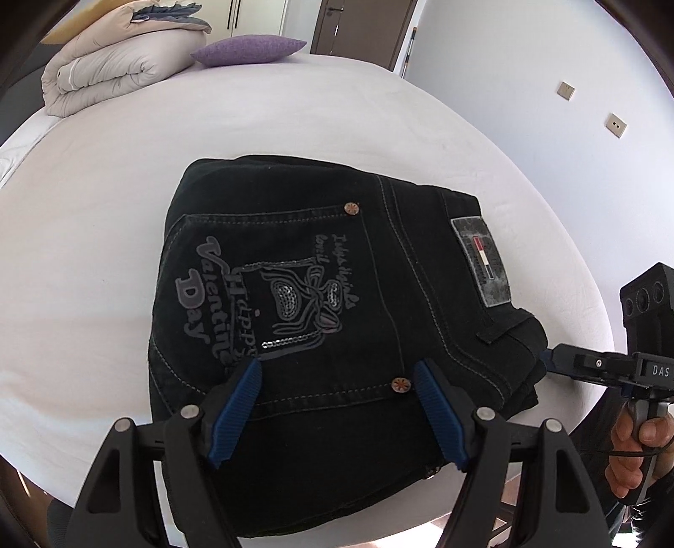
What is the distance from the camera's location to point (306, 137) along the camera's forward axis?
0.323m

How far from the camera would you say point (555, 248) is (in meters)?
0.319

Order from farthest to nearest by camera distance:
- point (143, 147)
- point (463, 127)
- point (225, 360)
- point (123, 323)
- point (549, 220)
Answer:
point (463, 127) > point (549, 220) > point (143, 147) > point (123, 323) > point (225, 360)

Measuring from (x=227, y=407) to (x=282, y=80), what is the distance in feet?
2.291

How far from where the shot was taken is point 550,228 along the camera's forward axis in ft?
1.162

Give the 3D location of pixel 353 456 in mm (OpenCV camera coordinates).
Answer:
(8, 85, 101)

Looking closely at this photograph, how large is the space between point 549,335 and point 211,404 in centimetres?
31.6

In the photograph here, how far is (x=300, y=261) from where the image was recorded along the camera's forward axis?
0.161 m

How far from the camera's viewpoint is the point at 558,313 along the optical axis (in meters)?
0.237

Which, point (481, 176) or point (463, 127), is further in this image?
point (463, 127)

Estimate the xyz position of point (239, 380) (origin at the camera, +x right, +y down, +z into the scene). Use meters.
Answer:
(-0.039, 0.042, 0.092)

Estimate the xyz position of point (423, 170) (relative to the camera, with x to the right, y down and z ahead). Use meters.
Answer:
(0.115, -0.140, 0.316)

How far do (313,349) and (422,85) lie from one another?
2.461 m

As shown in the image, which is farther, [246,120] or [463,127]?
[463,127]

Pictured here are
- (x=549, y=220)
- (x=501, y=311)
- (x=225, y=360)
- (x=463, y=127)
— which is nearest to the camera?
(x=225, y=360)

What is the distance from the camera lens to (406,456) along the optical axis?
0.101 meters

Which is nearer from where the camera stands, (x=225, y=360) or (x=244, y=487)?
(x=244, y=487)

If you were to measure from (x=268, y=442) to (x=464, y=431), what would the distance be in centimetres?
8.6

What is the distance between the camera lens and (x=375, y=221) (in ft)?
0.629

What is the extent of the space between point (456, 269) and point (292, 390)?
0.147 m

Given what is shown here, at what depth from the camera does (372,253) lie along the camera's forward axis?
17.6cm

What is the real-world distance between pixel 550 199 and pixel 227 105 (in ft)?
4.337

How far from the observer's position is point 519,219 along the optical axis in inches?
13.01
